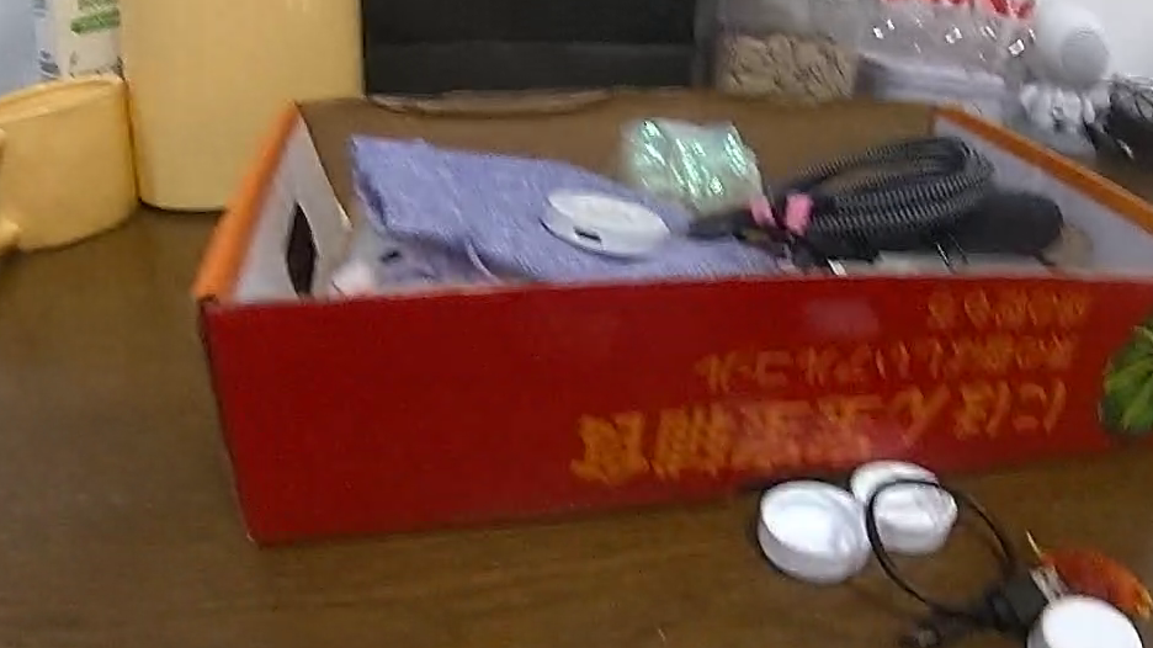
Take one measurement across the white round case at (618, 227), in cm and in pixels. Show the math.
Actual span ~ 4.1 cm
Opposite edges: (544, 209), (667, 239)
Span in the image = sqrt((667 - 544)**2 + (239 - 209)**2) = 127 px
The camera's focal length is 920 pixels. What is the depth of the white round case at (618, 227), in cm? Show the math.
Depth = focal length * actual span / span in the image = 920 * 4.1 / 127 = 29.7 cm
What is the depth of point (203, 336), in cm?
19.6
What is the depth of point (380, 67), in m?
0.570
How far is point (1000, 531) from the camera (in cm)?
24.5
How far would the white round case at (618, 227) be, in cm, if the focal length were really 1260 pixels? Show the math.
Depth = focal length * actual span / span in the image = 1260 * 4.1 / 127 = 40.7 cm
